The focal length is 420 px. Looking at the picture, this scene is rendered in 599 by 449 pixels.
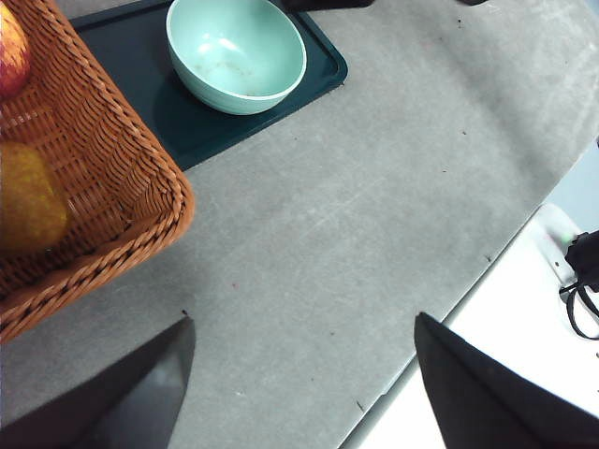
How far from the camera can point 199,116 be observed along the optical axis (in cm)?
38.9

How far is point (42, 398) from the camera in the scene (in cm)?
27.1

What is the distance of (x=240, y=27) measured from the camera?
0.42 meters

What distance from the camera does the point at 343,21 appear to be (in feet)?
1.70

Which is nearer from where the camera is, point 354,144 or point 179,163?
point 179,163

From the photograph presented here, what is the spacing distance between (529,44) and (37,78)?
0.67 metres

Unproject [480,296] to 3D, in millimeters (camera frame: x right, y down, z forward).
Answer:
(178, 74, 438)

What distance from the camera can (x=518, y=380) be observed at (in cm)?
8.4

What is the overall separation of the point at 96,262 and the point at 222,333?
114 mm

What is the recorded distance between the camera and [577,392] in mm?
440

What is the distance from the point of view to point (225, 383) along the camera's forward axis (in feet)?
1.04

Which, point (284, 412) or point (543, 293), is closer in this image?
point (284, 412)

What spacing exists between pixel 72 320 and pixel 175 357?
0.753 ft

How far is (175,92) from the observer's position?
1.278ft

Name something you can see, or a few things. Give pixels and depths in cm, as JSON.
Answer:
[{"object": "desk", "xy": [309, 243], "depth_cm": 38.6}]

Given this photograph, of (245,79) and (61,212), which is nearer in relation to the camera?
(61,212)

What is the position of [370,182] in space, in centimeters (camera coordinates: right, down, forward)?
(6.6, -4.4, 44.0)

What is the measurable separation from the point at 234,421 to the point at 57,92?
274mm
